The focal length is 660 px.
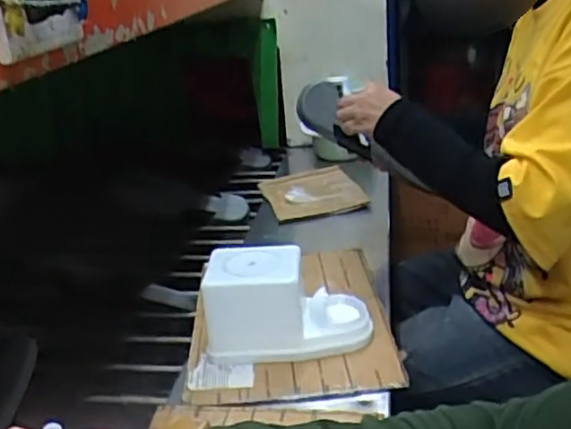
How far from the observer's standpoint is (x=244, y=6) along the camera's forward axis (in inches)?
51.30

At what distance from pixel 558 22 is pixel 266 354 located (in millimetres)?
523

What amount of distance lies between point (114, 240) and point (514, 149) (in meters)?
0.763

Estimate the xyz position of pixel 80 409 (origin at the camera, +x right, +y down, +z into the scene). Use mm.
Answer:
(-245, 232, 781)

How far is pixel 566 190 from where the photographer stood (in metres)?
0.699

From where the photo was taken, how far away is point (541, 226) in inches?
28.35

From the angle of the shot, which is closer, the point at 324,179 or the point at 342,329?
the point at 342,329

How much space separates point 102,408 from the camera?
78.1cm

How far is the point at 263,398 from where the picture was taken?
2.292 ft

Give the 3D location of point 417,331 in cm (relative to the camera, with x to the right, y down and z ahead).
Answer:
(19.3, 17.2, 96.2)

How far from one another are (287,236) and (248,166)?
0.520 metres

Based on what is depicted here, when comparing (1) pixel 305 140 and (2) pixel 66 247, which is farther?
(1) pixel 305 140

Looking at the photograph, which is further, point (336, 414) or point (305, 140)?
point (305, 140)

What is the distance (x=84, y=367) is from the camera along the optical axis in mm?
817

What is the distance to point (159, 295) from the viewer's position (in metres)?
0.966

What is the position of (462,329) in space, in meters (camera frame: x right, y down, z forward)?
(0.253, 0.165, 0.939)

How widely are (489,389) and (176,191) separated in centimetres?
72.0

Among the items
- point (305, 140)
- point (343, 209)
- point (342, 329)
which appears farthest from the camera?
point (305, 140)

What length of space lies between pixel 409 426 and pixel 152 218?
3.271 feet

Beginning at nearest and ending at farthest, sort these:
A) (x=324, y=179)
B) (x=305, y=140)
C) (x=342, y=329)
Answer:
(x=342, y=329) → (x=324, y=179) → (x=305, y=140)

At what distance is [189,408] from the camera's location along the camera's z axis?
0.681 m

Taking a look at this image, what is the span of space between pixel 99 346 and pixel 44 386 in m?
0.117

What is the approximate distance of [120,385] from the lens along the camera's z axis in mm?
819
